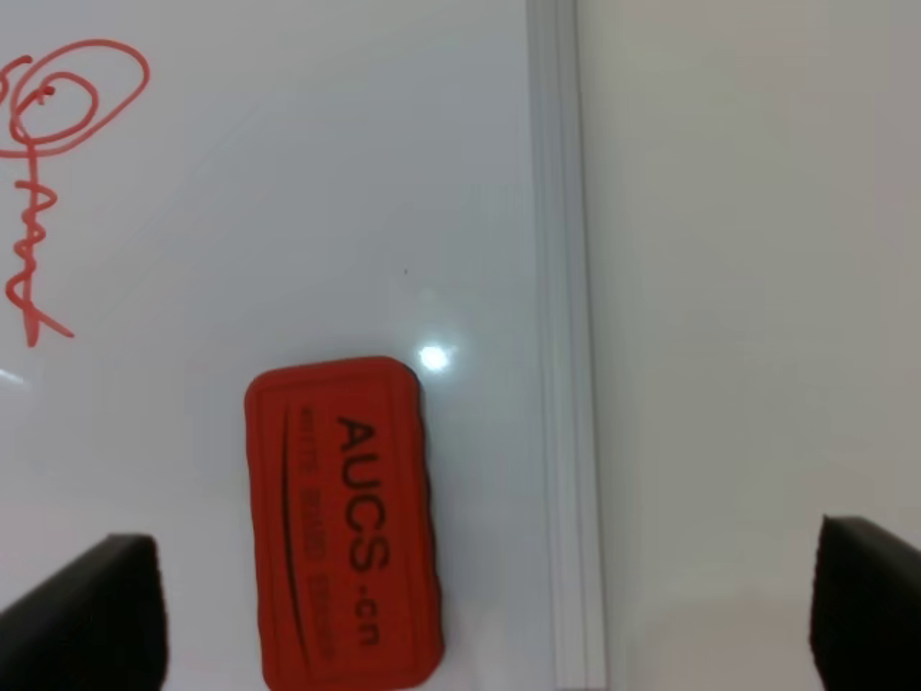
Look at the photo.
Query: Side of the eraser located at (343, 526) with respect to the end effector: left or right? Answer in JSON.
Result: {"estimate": "left"}
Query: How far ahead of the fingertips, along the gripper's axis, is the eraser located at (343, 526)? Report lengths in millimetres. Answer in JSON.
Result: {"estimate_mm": 138}
